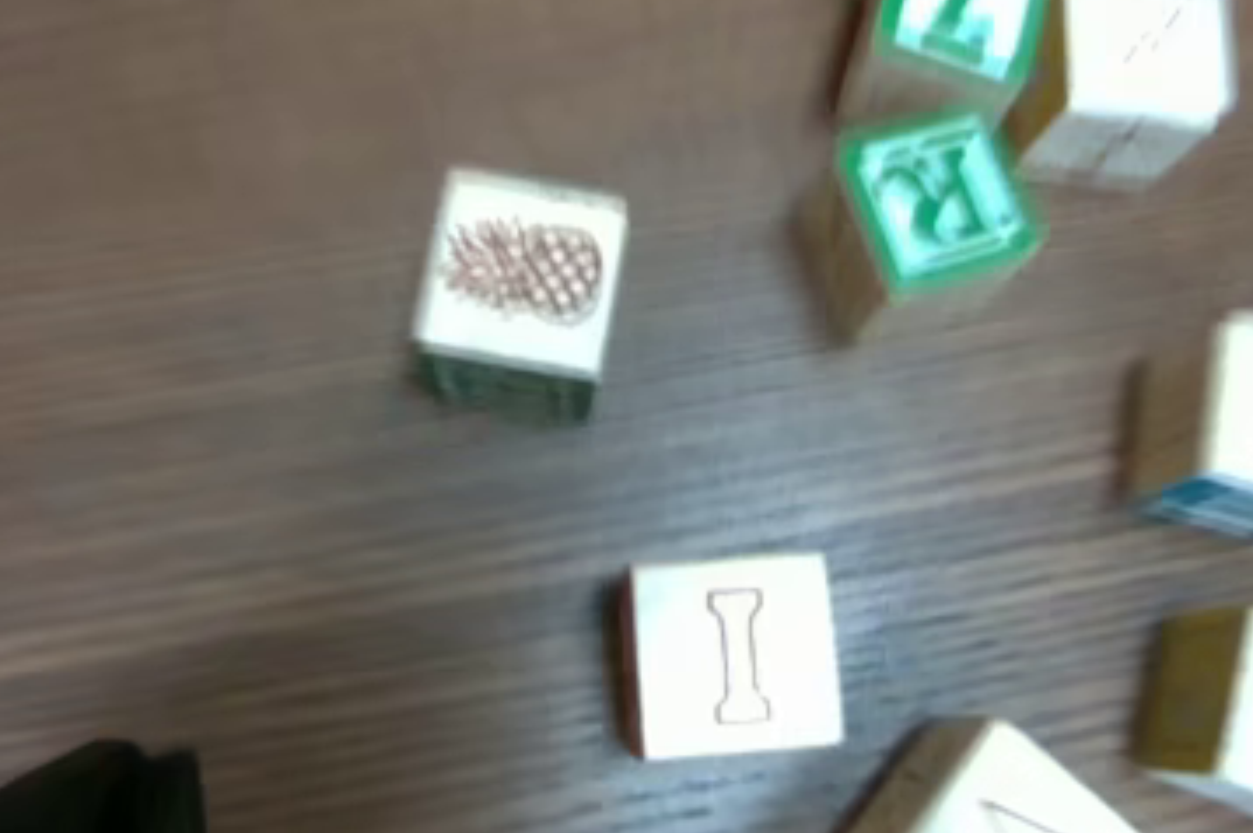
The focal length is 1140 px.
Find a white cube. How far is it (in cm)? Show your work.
Location: (726, 621)
Edge pixels: (624, 664), (833, 648)
Size in pixels = √((833 - 624)² + (664 - 648)²) = 210 px
Physical size ≈ 3.2 cm
Distance = focal length · physical size / size in pixels = 1140 · 3.2 / 210 = 17.4 cm
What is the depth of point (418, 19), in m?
0.229
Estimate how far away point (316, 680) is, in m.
0.192
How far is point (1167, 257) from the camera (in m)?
0.238
